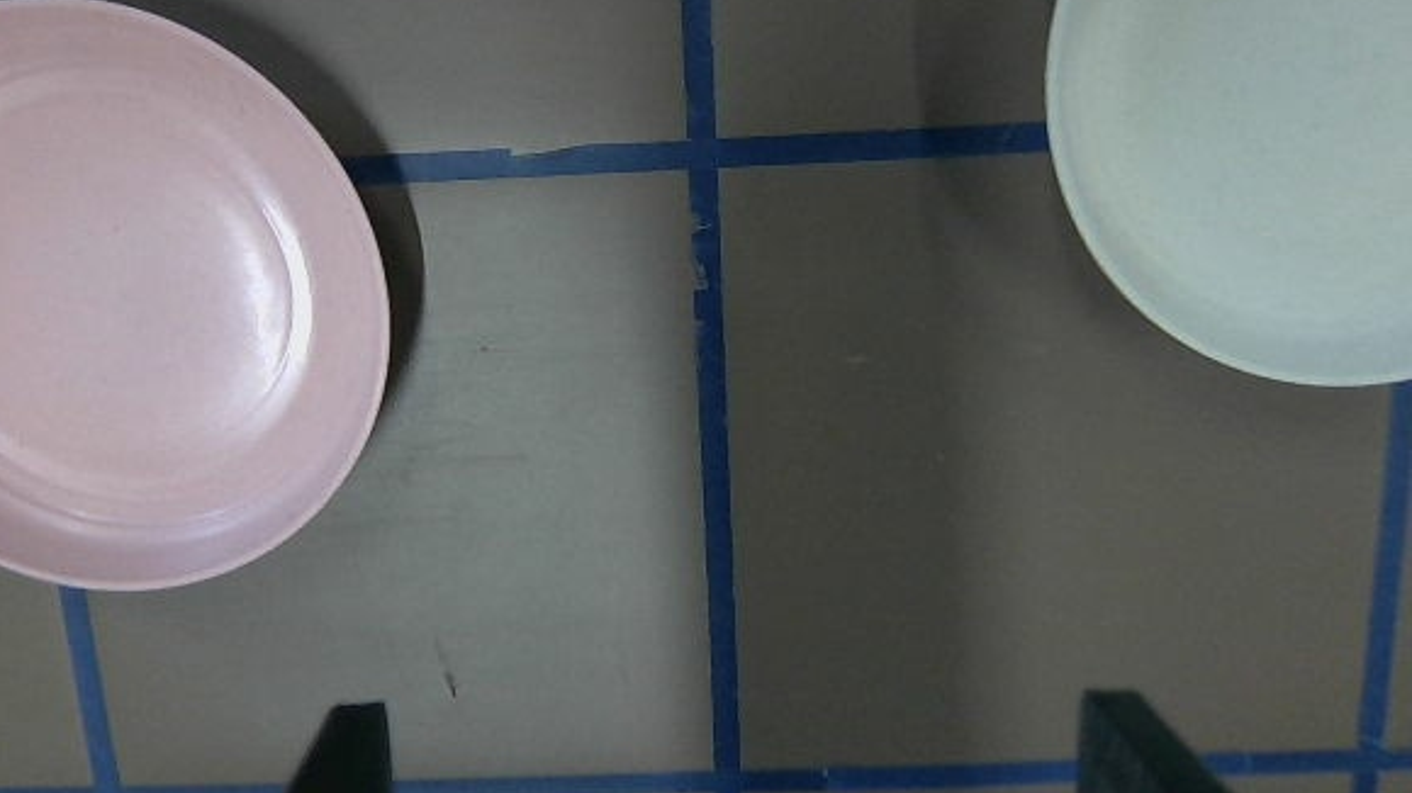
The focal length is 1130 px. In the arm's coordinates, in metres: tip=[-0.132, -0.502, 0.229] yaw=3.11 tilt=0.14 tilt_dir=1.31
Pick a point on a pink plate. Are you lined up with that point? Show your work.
Pink plate: at (122, 302)
Going straight down, the gripper lands at: (697, 314)
Error right in the image ≈ -0.204 m
Error up in the image ≈ 0.006 m
Image right, in the arm's axes = (cos(yaw), sin(yaw)) = (cos(3.11), sin(3.11)) = (-1.000, 0.032)
Image up, in the arm's axes = (-sin(yaw), cos(yaw)) = (-0.032, -1.000)
Move = error right * image right + error up * image up = -0.204 * (-1.000, 0.032) + 0.006 * (-0.032, -1.000) = (0.204, -0.013) m
Goal = tip + move = (-0.132, -0.502) + (0.204, -0.013) = (0.072, -0.515) m
Distance to move = sqrt(0.204^2 + (-0.013)^2) = 0.204 m
Lined up (within 0.02 m)? 0.204 >= 0.02, so no
